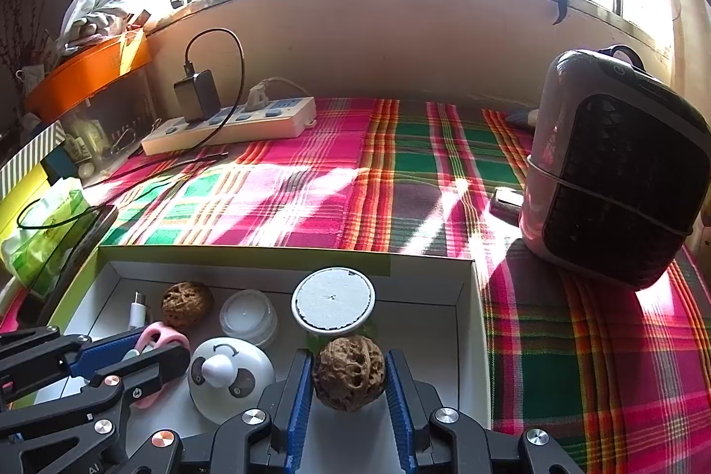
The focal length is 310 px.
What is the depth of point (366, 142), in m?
0.278
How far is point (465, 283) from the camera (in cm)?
13.2
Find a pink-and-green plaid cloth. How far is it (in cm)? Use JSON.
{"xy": [594, 348], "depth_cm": 12.4}
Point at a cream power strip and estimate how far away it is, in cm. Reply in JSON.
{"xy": [286, 118], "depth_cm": 28.4}
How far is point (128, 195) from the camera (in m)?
0.276
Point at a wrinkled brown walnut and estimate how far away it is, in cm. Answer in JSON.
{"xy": [349, 368], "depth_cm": 10.3}
